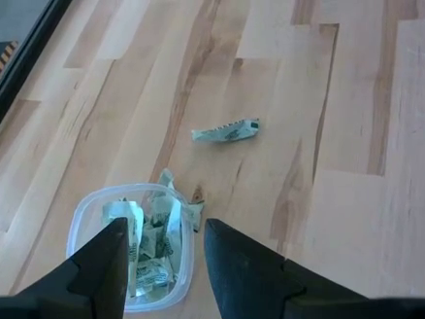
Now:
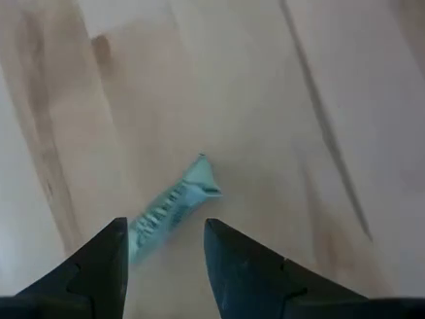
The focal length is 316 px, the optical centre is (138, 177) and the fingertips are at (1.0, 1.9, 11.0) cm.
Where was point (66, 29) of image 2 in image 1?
[226, 49]
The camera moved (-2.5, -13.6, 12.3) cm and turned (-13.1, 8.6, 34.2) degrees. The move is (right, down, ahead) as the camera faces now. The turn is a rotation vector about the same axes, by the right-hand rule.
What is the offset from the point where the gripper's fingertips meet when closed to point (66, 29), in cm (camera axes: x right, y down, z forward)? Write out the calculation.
In image 1: (226, 49)
Lens distortion: small
Without the rotation = (226, 49) rotated by (13.1, -8.6, -34.2) degrees = (68, -58)
Shift in y = -58 - 29 = -87 px
Pixels from centre = -58 - 177 = -235 px
Depth = (focal length × move down - pixels from centre × move ahead) / shift = (316 × (-13.6) - (-235) × 12.3) / (-87) = (-4297.6 - (-2890.5)) / (-87) = -1407.1 / (-87) = 16.2 cm
Right of the camera = (x - centre x) × depth / focal length = (66 - 138) × 16.2 / 316 = -3.7 cm
Down from the camera = (y - centre y) × depth / focal length = (29 - 177) × 16.2 / 316 = -7.6 cm
From the fingertips = (right, down, depth) - fingertips = (-3.7, -7.6, 16.2) - (1.0, 1.9, 11.0) = (-4.7, -9.5, 5.2) cm
Between the fingers? no
